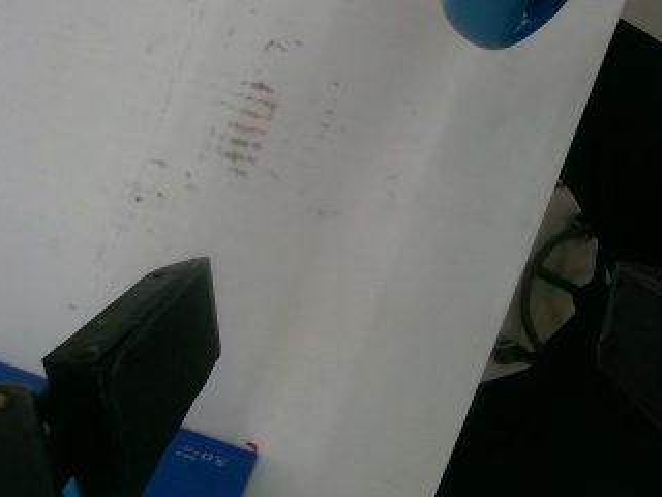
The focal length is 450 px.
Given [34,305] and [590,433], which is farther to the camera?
[590,433]

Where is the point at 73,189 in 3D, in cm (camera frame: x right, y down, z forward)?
(-19.3, -4.4, 35.0)

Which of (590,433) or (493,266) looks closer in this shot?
(493,266)

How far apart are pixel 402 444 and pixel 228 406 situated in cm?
13.7

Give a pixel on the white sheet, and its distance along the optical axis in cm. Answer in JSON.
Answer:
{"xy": [236, 156], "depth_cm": 34.7}

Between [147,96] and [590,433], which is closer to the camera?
[147,96]

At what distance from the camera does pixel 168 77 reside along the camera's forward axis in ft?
1.141

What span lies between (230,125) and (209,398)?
0.209 m

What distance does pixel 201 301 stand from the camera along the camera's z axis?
0.093 metres

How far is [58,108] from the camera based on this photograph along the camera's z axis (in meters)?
0.350

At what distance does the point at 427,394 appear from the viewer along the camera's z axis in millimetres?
345

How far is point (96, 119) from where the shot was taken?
0.349 metres

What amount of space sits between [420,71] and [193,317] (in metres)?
0.312

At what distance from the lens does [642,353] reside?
0.236 ft

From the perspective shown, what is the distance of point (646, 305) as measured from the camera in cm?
6.9

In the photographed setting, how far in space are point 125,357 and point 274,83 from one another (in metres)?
0.313

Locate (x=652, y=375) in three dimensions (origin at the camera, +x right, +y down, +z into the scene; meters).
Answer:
(0.053, 0.021, 0.070)

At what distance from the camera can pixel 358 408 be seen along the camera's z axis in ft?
1.137
